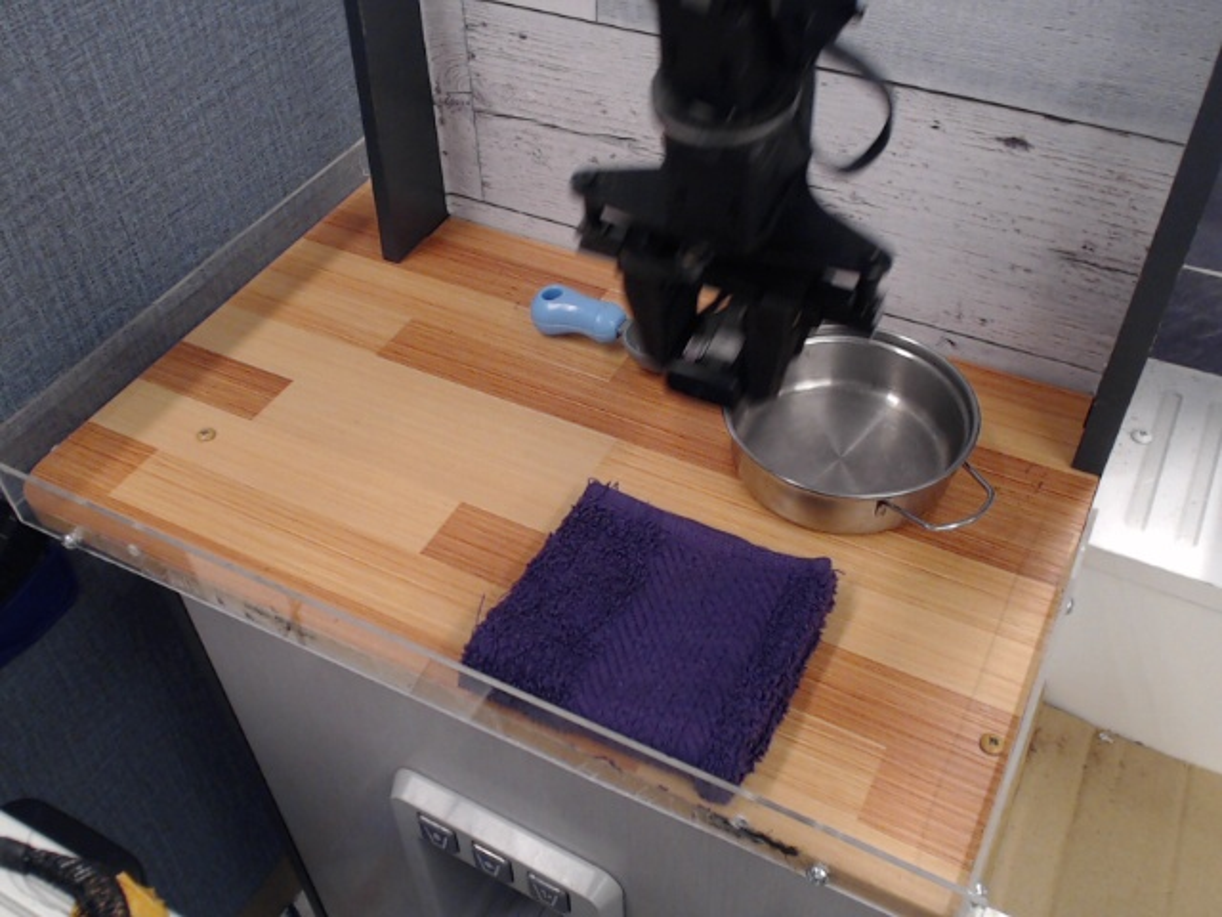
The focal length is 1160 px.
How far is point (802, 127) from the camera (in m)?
0.345
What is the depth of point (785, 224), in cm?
34.6
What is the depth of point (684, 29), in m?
0.294
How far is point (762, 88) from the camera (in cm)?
30.3
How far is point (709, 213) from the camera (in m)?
0.337
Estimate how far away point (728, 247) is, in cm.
34.2
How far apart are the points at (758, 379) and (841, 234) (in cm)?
5.9
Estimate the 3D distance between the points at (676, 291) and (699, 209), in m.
0.053
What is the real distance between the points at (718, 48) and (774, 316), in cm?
8.8
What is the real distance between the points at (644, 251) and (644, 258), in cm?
0.3
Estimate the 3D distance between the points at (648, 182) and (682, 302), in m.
0.047
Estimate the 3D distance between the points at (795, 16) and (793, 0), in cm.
0.5
